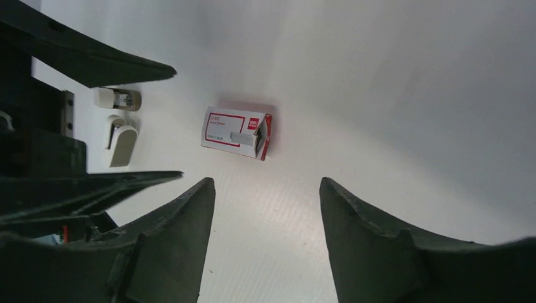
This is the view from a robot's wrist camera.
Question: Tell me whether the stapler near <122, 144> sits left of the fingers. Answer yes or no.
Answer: yes

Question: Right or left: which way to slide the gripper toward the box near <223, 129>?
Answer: My answer: left.

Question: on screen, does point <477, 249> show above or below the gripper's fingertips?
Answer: In the photo, point <477, 249> is below the gripper's fingertips.

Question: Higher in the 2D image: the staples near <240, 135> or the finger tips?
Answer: The staples near <240, 135> is higher in the 2D image.

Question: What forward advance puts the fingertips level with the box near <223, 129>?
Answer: Something like 8.7 cm.

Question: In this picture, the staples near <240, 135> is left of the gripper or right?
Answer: Left for the staples near <240, 135>.

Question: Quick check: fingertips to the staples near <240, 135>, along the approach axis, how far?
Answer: Looks like 7.5 cm.

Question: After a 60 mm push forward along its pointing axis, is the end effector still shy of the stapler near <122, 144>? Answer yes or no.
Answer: yes

